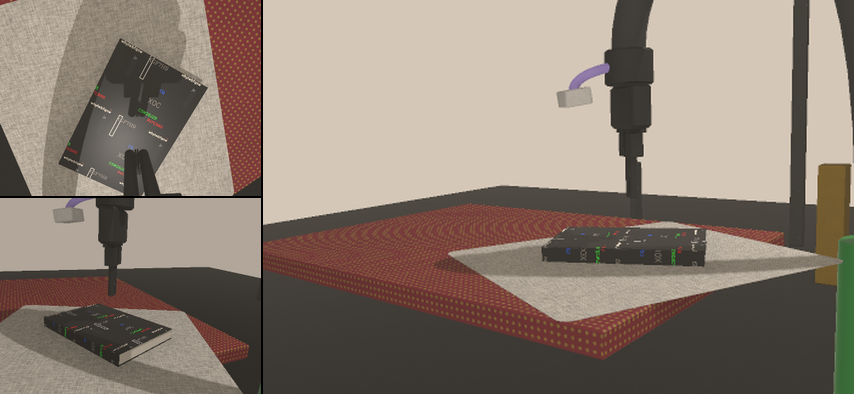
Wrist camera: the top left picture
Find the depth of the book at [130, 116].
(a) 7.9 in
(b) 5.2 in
(a) 7.9 in
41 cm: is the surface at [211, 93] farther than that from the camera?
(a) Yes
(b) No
(b) No
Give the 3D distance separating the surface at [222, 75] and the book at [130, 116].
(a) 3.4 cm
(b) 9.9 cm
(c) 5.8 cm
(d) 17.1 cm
(d) 17.1 cm
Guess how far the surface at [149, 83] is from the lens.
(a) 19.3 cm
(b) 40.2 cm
(a) 19.3 cm
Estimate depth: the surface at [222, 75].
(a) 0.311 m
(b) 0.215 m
(b) 0.215 m
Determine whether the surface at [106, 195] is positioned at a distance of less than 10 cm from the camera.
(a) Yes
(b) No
(b) No
